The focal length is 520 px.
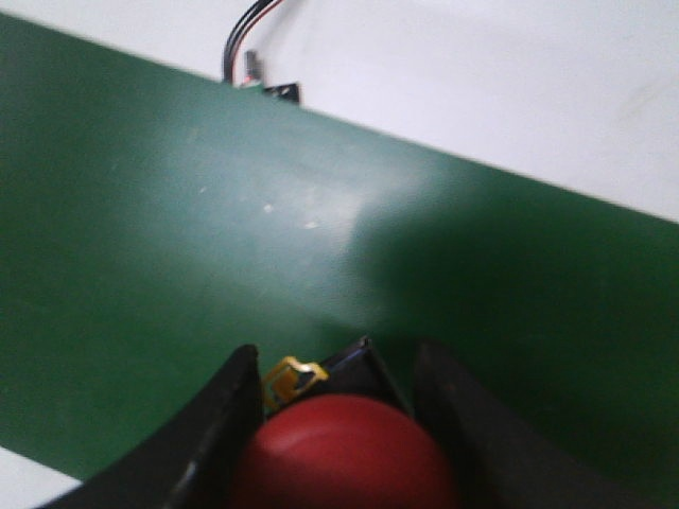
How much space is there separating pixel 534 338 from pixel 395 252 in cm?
5.2

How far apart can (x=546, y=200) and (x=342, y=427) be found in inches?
4.68

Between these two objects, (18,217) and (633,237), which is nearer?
(633,237)

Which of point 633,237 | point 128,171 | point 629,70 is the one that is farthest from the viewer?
point 629,70

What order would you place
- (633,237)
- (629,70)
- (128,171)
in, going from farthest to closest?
1. (629,70)
2. (128,171)
3. (633,237)

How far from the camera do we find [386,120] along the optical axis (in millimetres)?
241

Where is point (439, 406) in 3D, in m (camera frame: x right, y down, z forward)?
(0.019, 0.029, 0.094)

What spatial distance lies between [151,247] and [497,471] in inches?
5.86

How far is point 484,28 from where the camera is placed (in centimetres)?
24.0

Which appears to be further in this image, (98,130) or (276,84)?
(276,84)

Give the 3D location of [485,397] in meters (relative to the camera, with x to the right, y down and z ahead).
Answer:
(0.025, 0.026, 0.087)

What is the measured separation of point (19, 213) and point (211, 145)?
76mm

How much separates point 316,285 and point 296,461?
0.355 feet

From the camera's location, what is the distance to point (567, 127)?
0.233m

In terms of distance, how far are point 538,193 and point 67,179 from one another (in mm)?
163

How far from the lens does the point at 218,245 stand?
7.19 inches

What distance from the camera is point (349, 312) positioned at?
0.177 m

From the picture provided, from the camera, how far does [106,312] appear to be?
18.7 cm

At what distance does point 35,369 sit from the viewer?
19.0cm

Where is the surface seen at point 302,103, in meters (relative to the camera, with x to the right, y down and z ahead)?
(-0.015, -0.065, 0.245)

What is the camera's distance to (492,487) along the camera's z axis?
0.066 meters

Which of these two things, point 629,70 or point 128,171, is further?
point 629,70

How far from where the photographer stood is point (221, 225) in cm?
18.2
